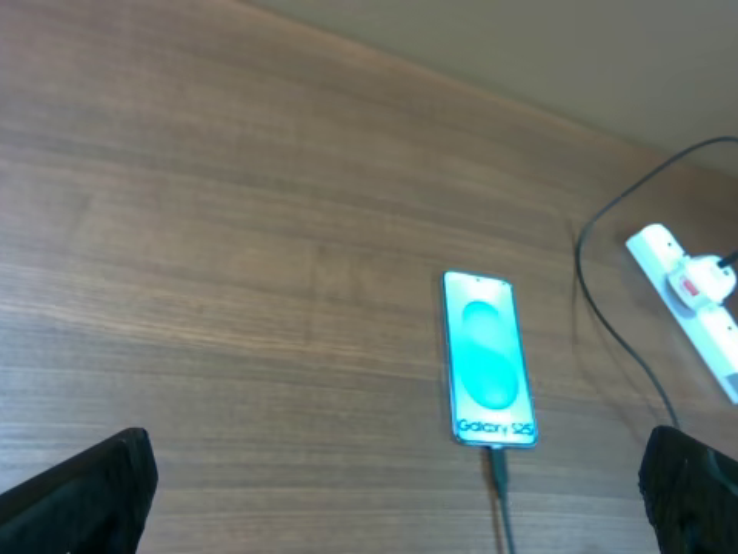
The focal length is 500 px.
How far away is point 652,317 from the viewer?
20.01 inches

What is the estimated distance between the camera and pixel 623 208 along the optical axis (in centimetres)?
58.8

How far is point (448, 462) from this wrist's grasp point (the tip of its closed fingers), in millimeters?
283

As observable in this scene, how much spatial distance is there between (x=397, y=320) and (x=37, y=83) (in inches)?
13.09

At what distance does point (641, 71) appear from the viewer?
0.587m

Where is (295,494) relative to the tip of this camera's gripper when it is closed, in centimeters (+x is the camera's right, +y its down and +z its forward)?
(-5.0, 10.1, 21.7)

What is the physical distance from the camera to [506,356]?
0.408 m

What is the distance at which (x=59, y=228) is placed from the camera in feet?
1.135

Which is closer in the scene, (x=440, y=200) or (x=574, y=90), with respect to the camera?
(x=440, y=200)

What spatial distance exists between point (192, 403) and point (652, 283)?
48.5cm

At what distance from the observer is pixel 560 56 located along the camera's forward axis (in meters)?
0.576

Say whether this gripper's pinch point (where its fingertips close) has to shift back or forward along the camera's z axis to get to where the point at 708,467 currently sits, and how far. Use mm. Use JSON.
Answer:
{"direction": "back", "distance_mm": 23}

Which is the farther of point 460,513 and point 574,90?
point 574,90

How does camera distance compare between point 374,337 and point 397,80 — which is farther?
point 397,80

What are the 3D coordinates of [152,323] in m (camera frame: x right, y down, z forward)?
(-0.141, 0.031, 0.335)

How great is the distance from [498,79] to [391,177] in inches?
9.55

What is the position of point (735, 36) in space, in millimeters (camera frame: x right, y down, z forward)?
(421, -276, 541)

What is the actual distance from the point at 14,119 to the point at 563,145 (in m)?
0.555

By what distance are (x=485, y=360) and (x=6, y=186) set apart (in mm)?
365

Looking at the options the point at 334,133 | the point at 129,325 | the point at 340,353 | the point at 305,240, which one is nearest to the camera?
the point at 129,325

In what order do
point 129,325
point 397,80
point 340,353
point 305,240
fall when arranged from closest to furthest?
point 129,325 → point 340,353 → point 305,240 → point 397,80

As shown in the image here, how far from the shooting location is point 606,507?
0.379 metres

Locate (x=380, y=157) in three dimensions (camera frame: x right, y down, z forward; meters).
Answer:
(0.012, -0.116, 0.486)

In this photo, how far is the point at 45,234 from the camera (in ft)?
1.119

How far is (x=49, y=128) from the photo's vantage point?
381 millimetres

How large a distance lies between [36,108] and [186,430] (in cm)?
26.9

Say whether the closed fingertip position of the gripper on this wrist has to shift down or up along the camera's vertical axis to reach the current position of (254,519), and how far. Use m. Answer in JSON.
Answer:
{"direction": "down", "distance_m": 0.109}
